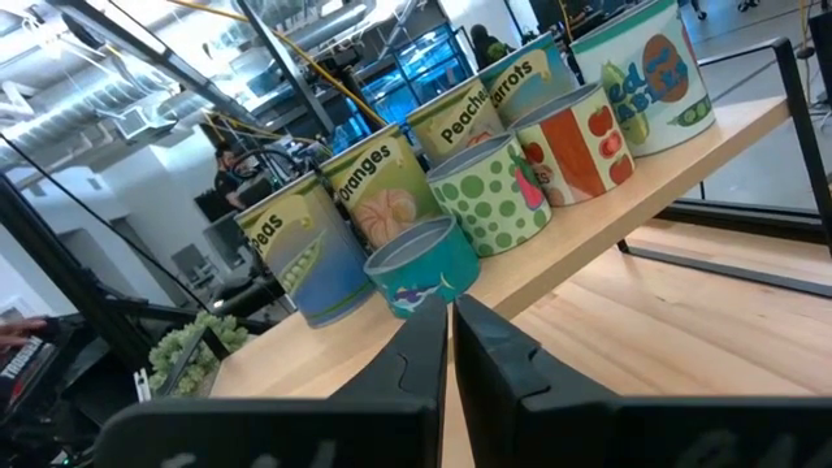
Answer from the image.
Q1. I need the width of the can at (501, 189).
Options: 52.4 cm | 23.8 cm | 10.9 cm | 4.9 cm
A1. 4.9 cm

